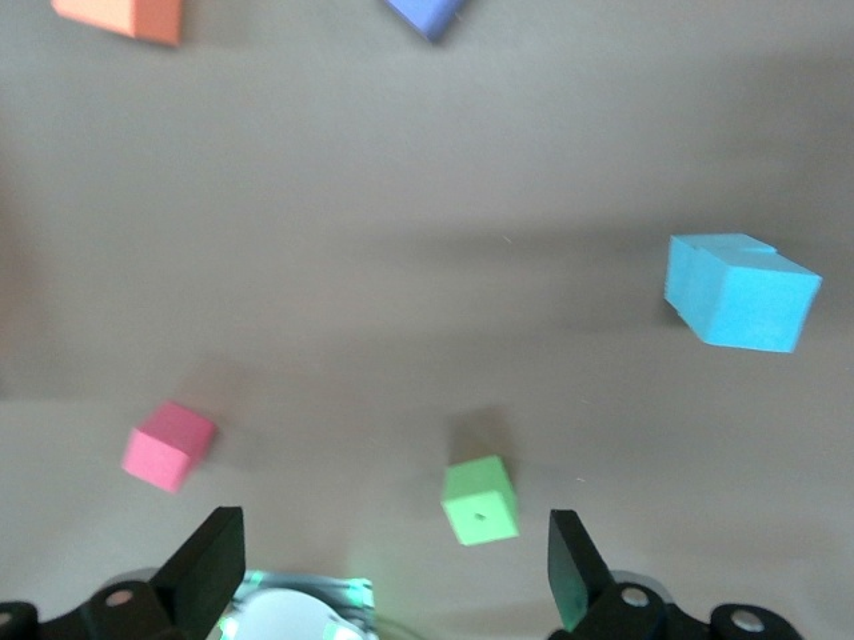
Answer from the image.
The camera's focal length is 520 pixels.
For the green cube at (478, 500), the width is 78 mm.
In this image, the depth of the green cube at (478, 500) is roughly 515 mm.
